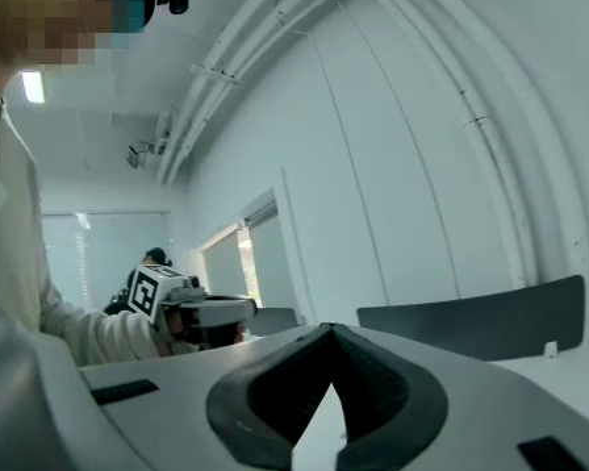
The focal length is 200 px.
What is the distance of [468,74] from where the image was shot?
43.2cm

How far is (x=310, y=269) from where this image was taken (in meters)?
1.119

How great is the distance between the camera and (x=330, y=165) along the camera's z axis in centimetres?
97.5

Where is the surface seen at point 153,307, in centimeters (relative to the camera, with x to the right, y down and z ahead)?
(-21.5, 10.7, 27.0)

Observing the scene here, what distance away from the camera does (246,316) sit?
0.281 meters

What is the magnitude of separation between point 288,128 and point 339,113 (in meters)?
0.405

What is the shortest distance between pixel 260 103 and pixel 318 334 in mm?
1773

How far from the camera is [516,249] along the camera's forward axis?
0.362 m

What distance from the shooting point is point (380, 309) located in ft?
2.269

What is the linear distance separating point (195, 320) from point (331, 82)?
4.016 ft

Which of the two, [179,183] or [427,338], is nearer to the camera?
[427,338]

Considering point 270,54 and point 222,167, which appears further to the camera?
point 222,167

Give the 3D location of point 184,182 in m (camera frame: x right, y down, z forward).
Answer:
(-1.766, -0.819, 3.005)

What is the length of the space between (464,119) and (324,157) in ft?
2.254

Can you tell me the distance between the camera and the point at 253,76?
1.545 metres

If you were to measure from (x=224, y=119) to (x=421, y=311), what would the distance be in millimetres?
2393

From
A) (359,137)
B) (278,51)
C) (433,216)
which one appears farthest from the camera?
(278,51)

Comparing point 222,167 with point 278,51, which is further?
point 222,167

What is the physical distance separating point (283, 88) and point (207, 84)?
862mm

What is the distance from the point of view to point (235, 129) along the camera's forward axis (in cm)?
175.0

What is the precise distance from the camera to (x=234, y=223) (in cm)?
195.8

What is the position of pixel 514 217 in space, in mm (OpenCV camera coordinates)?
(629, -45, 362)

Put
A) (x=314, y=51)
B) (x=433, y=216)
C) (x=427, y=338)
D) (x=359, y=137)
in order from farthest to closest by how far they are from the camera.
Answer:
1. (x=314, y=51)
2. (x=359, y=137)
3. (x=433, y=216)
4. (x=427, y=338)
